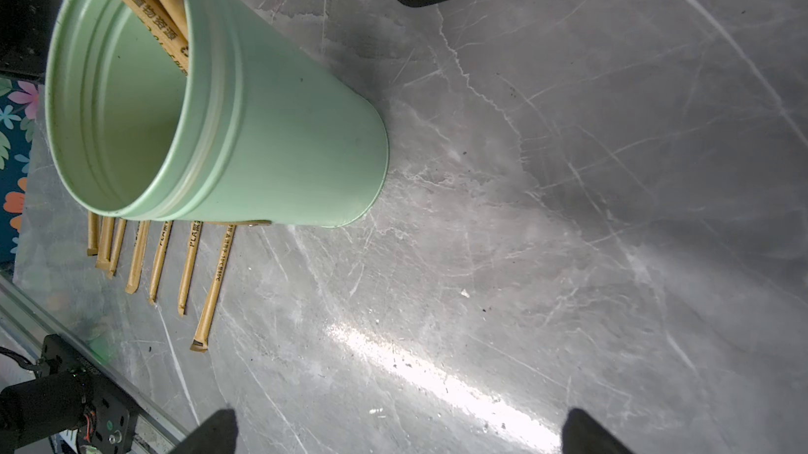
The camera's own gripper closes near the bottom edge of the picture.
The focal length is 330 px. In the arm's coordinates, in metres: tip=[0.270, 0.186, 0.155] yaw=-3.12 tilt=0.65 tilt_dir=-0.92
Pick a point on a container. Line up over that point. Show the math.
Container: pixel (251, 139)
Where the gripper would land: (477, 329)
Gap right in the image ≈ -0.069 m
Gap up in the image ≈ 0.092 m
Image right, in the arm's axes = (cos(yaw), sin(yaw)) = (cos(-3.12), sin(-3.12)) = (-1.000, -0.022)
Image up, in the arm's axes = (-sin(yaw), cos(yaw)) = (0.022, -1.000)
Move = gap right × image right + gap up × image up = -0.069 × (-1.000, -0.022) + 0.092 × (0.022, -1.000) = (0.071, -0.090) m
Target = tip + move = (0.270, 0.186) + (0.071, -0.090) = (0.341, 0.096) m
Distance to move = √(0.071² + (-0.090)²) = 0.115 m
Lined up before the move (within 0.02 m)? 0.115 ≥ 0.02, so no
